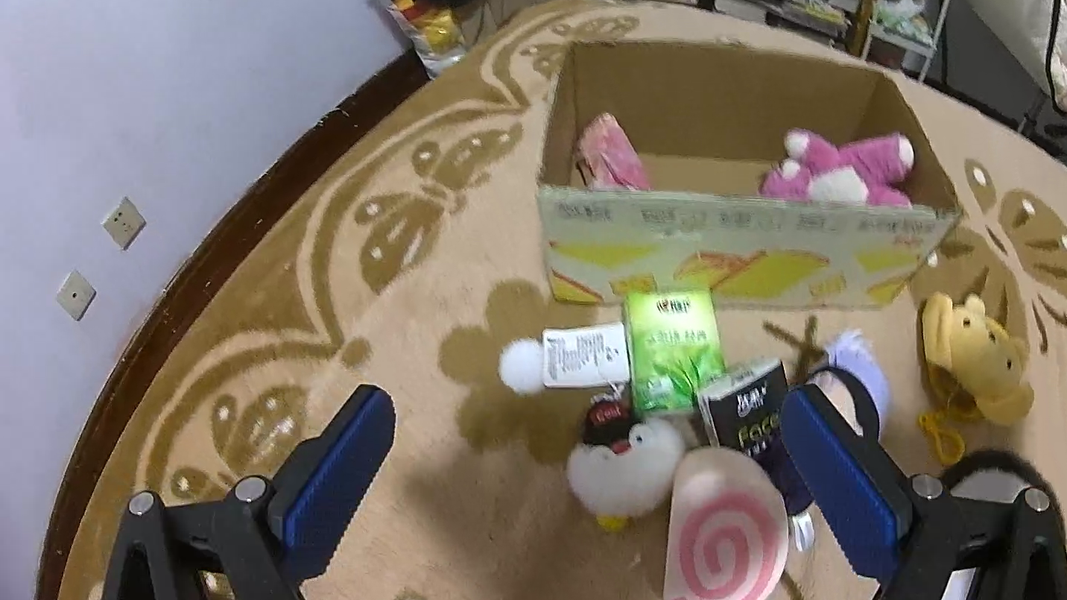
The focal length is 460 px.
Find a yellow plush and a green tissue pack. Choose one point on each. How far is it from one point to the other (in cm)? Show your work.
Yellow plush: at (977, 363), depth ≈ 21.8 cm
Green tissue pack: at (675, 349), depth ≈ 24.3 cm
Offset across the image ≈ 21.2 cm
Depth offset = 24.3 - 21.8 = 2.5 cm
Total distance = √(offset across the image² + depth offset²) = √(21.2² + 2.5²) = 21.3 cm
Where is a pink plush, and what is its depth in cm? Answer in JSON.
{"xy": [861, 171], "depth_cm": 25.9}
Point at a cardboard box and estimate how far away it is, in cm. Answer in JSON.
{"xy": [704, 114], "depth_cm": 33.0}
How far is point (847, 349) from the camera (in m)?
0.222
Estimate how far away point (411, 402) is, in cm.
25.2
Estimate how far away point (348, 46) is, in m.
1.032
